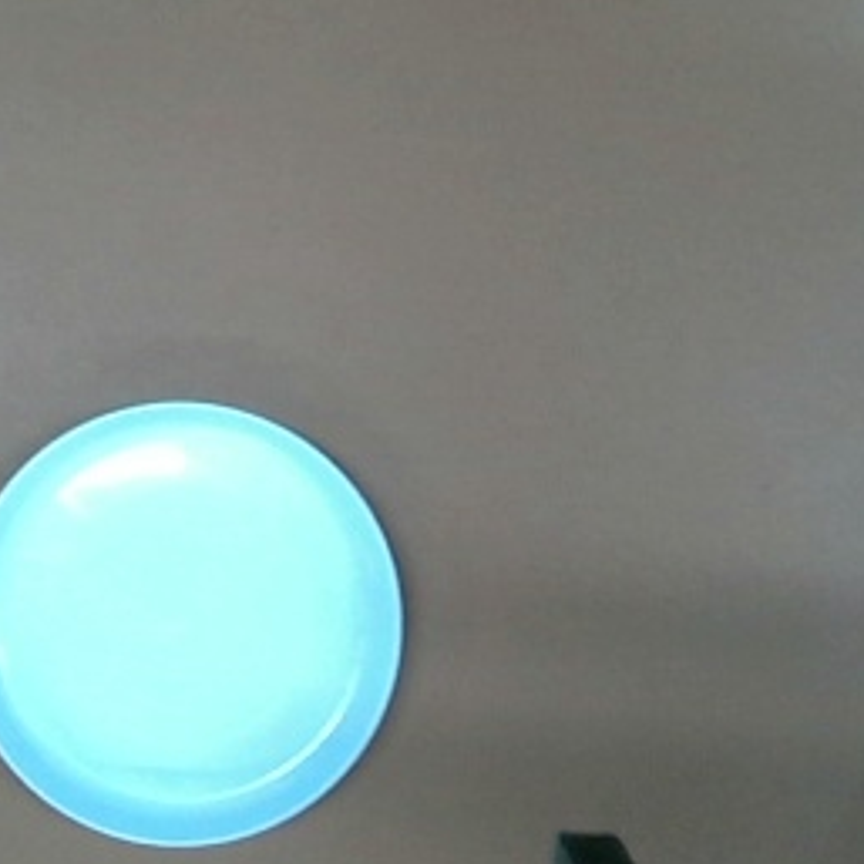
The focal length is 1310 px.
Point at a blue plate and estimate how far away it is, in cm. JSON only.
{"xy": [183, 610], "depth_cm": 55.9}
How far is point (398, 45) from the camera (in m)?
0.576
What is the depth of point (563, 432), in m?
0.565
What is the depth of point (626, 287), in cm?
56.8
